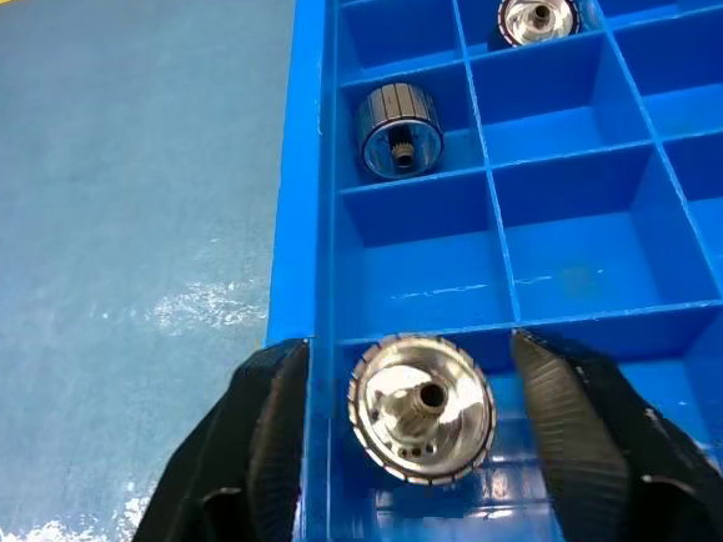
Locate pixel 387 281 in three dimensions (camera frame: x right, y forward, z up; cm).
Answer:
(1.0, 18.3, -0.4)

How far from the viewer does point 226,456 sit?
0.067 m

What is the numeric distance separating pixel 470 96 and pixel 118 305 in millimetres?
175

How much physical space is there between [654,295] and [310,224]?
4.50 inches

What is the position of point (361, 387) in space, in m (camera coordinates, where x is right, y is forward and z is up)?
(0.000, 0.124, -0.030)

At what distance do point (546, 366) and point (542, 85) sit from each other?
0.142m

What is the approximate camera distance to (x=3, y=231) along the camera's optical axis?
265 millimetres

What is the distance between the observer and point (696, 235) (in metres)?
0.137

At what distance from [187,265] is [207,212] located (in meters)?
0.029

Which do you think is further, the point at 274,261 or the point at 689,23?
the point at 689,23

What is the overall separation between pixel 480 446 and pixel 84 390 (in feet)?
0.551

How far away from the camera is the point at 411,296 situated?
7.06 inches

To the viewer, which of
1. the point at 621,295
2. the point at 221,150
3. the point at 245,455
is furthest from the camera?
the point at 221,150

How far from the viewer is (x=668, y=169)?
0.478 ft

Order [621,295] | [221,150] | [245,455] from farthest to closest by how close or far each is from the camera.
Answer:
[221,150] > [621,295] > [245,455]

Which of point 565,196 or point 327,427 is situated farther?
point 565,196

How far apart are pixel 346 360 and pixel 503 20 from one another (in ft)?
0.508

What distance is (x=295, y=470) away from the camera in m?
0.086

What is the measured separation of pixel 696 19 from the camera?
0.174m

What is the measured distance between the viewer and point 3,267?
25.1 cm

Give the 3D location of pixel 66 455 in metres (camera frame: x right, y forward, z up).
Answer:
(-0.116, 0.190, -0.073)

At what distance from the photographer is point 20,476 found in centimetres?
19.0

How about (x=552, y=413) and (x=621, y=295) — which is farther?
(x=621, y=295)
